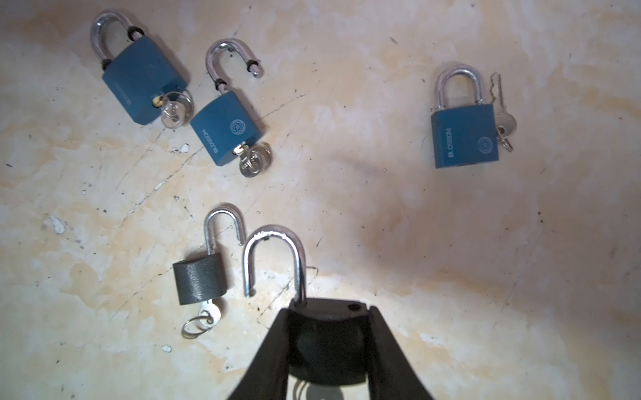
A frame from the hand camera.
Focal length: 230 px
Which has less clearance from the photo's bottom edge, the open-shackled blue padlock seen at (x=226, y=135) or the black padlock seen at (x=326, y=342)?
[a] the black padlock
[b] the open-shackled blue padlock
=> a
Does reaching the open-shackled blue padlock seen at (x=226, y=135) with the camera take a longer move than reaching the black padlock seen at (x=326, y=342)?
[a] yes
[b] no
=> a
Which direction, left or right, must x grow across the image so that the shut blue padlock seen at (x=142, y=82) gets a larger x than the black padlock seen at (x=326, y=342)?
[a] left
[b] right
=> a
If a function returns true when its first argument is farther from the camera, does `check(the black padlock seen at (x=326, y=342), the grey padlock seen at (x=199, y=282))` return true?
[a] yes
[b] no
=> b
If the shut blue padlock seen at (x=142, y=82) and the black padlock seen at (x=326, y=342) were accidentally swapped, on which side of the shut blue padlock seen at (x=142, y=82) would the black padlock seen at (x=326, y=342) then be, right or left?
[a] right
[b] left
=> b
